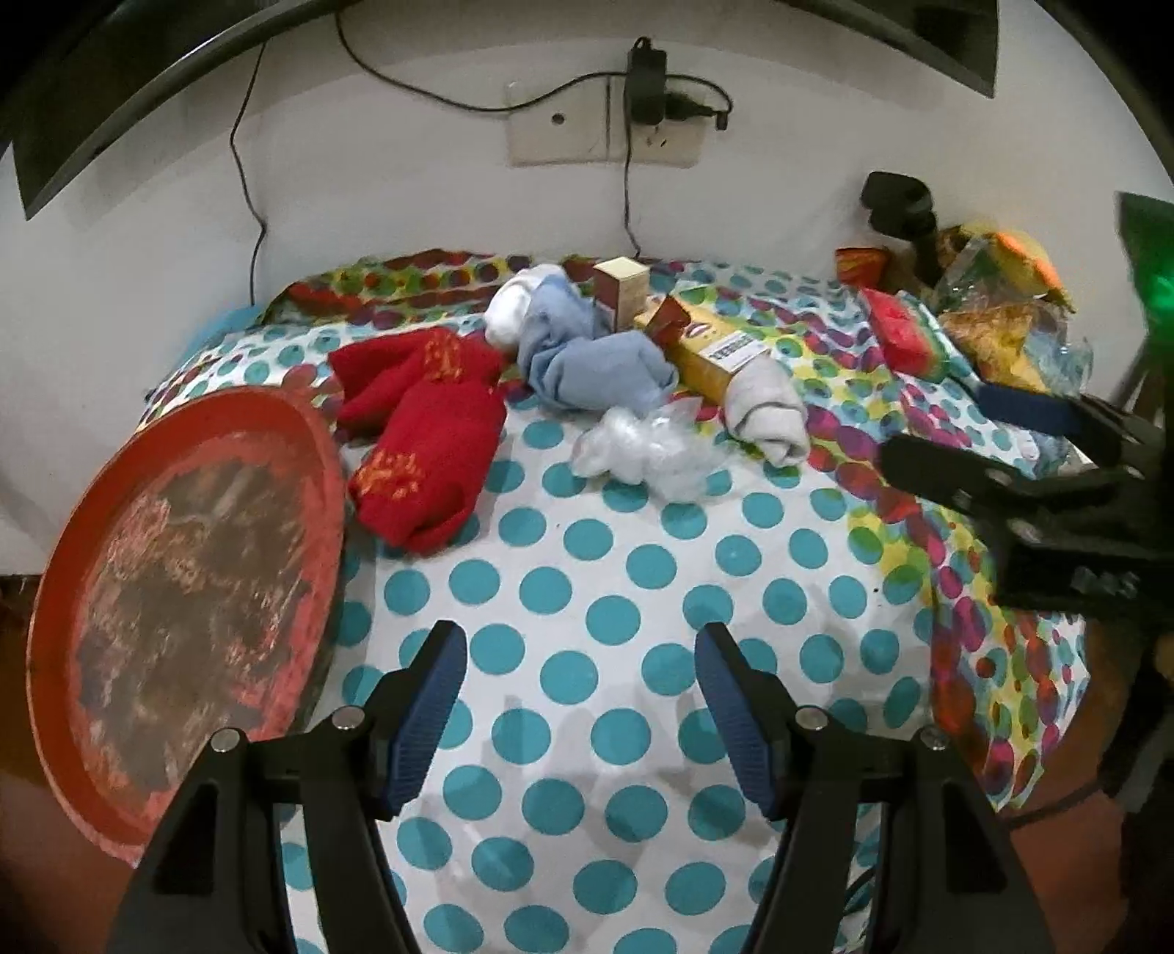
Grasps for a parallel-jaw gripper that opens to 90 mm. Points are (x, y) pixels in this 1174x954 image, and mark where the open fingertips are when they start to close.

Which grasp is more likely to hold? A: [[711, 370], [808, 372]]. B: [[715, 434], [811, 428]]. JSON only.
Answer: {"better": "B", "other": "misses"}

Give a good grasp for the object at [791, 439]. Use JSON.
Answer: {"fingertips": [[710, 425], [809, 422]]}

